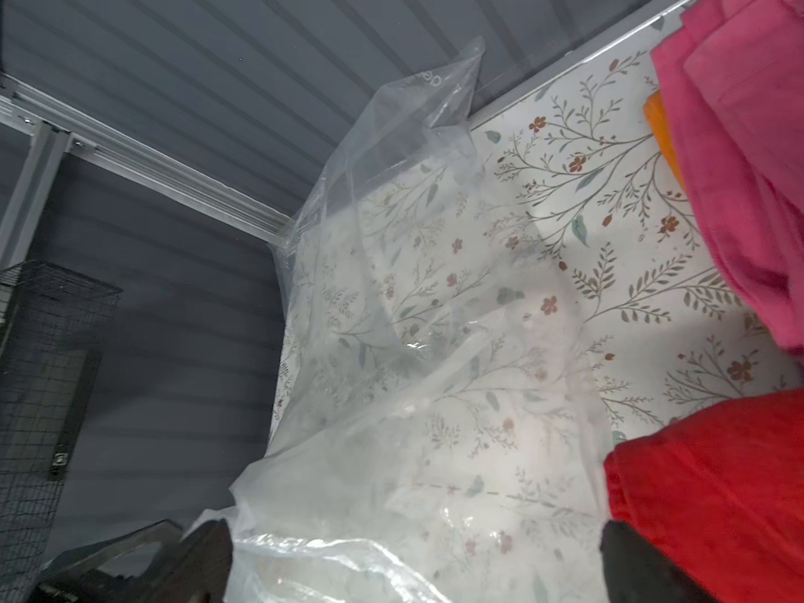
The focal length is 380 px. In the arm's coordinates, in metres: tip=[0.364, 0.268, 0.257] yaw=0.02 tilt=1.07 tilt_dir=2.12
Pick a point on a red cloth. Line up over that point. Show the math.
Red cloth: pixel (802, 497)
Going straight down, the gripper lands at: (666, 519)
Offset right in the picture ≈ 0.073 m
Offset up in the picture ≈ 0.013 m
Picture right, in the arm's axes = (cos(yaw), sin(yaw)) = (cos(0.02), sin(0.02)) = (1.000, 0.020)
Picture up, in the arm's axes = (-sin(yaw), cos(yaw)) = (-0.020, 1.000)
Move = offset right * picture right + offset up * picture up = 0.073 * (1.000, 0.020) + 0.013 * (-0.020, 1.000) = (0.073, 0.014) m
Goal = tip + move = (0.364, 0.268) + (0.073, 0.014) = (0.437, 0.282) m
Length of the move = sqrt(0.073^2 + 0.014^2) = 0.074 m
Lined up before moving (within 0.02 m)? 0.074 >= 0.02, so no
